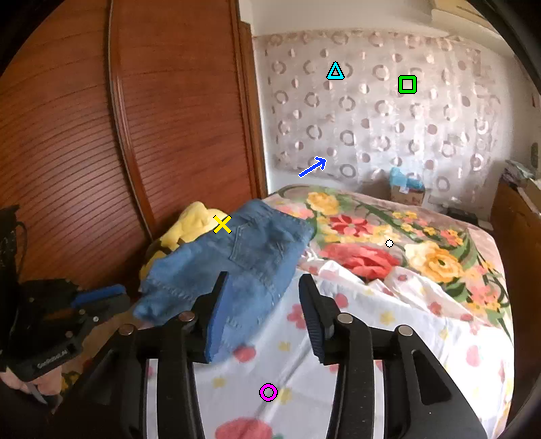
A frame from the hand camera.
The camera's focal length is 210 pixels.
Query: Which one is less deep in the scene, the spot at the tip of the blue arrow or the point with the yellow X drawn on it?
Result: The point with the yellow X drawn on it.
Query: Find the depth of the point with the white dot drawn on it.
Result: Approx. 83.1 centimeters.
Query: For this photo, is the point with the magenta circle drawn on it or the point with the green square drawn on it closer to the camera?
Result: The point with the magenta circle drawn on it.
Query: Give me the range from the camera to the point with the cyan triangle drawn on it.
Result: Approx. 134.8 centimeters.
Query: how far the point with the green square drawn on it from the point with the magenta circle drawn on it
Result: Approx. 196.6 centimeters.
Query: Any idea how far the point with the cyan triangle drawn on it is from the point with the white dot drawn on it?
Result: Approx. 149.1 centimeters.
